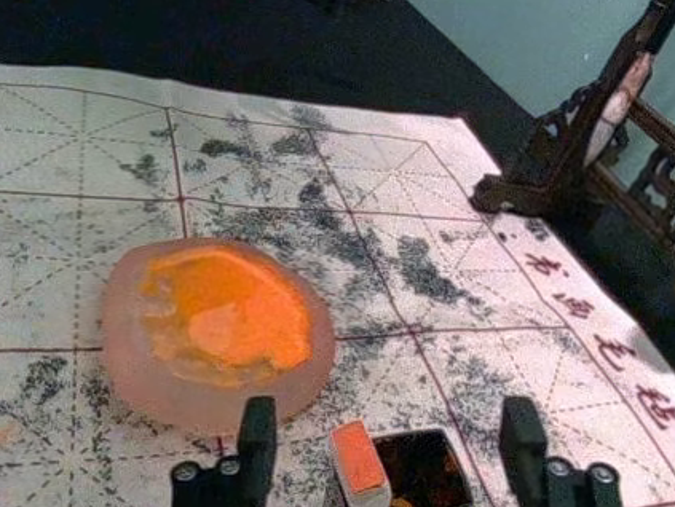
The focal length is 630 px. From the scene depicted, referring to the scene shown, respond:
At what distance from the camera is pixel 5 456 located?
0.208 metres

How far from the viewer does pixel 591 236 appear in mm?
435

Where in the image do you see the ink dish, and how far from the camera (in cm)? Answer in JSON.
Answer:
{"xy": [139, 373], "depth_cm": 23.0}

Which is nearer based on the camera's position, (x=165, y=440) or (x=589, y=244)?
(x=165, y=440)

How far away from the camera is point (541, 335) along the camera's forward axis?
1.083 ft

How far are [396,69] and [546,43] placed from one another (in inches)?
5.78

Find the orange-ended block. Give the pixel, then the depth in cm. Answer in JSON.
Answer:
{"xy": [364, 474], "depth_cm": 15.5}

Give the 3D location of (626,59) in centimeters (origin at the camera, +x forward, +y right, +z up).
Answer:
(36.2, 17.2, 11.6)

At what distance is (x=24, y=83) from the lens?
38.1 cm

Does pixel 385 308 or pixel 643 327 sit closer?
pixel 385 308

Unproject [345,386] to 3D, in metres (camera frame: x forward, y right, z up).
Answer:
(0.269, 0.004, -0.056)

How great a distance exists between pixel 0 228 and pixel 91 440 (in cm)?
11.9

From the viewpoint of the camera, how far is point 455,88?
23.42 inches

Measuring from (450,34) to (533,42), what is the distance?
149 mm

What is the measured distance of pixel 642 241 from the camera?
0.447 metres

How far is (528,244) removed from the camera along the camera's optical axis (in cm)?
40.4

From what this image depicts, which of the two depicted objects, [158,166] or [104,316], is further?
[158,166]

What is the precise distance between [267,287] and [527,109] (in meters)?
0.423

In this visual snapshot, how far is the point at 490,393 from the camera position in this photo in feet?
0.947
